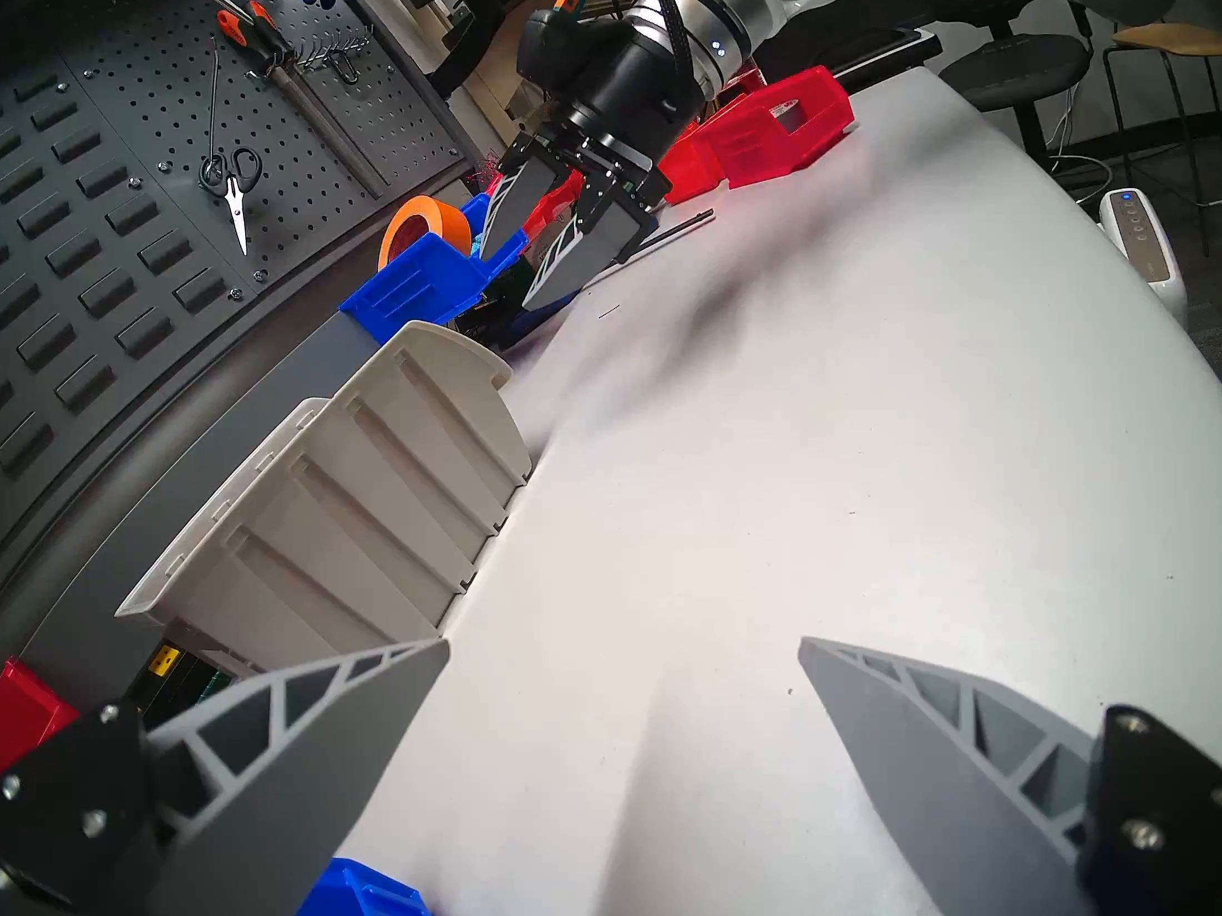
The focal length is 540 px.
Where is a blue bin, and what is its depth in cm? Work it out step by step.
Position in the image: (426, 283)
Edges: (411, 244), (464, 311)
Span in pixels = √((464 - 411)² + (311 - 244)²) = 85 px
Actual span ≈ 7.8 cm
Depth = focal length × actual span / span in pixels = 540 × 7.8 / 85 = 49.6 cm
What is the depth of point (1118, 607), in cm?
12.0
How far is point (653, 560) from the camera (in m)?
0.238
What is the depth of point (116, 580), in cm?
34.8
